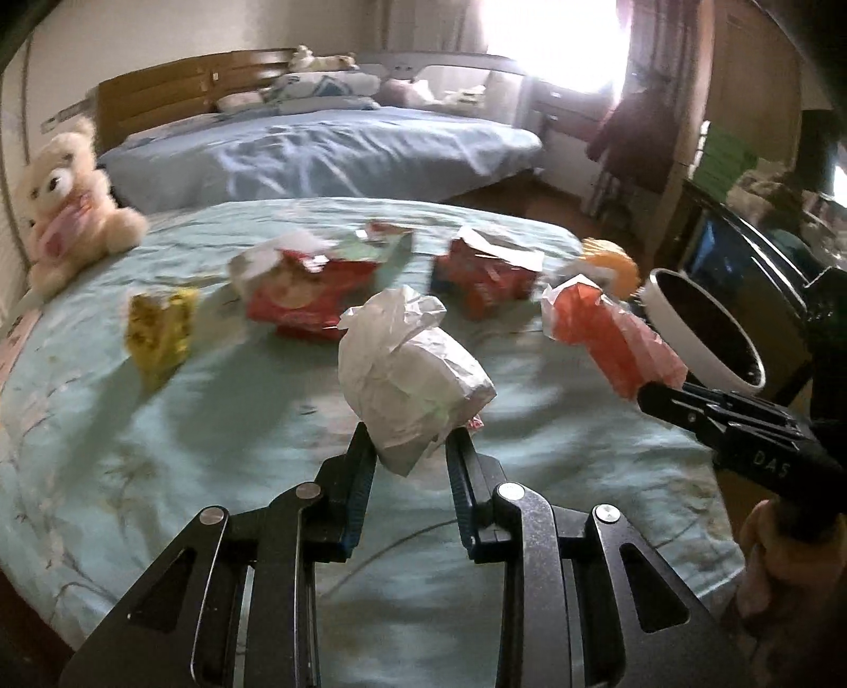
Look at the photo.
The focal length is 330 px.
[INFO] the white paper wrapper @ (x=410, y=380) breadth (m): 0.041
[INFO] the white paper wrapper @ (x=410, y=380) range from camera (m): 0.099
